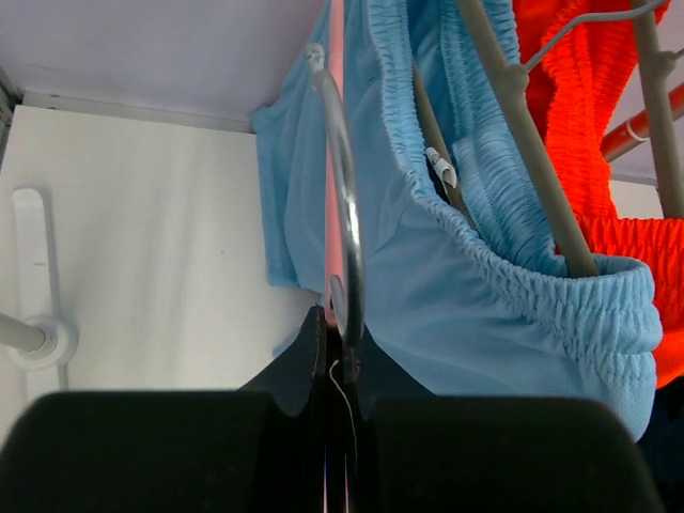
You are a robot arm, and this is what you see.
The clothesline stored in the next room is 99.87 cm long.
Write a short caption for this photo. Clothes hanging on a drying rack
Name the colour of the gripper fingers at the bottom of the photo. Black
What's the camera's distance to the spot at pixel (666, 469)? 53.2 cm.
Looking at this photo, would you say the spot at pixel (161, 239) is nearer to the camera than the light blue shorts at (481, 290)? No.
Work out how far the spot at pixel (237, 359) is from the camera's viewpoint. 51.2 cm.
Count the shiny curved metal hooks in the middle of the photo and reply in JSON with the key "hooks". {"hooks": 1}
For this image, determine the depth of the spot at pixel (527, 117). 19.3 cm.
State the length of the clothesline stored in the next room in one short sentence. The clothesline in the next room is 99.87 cm long.
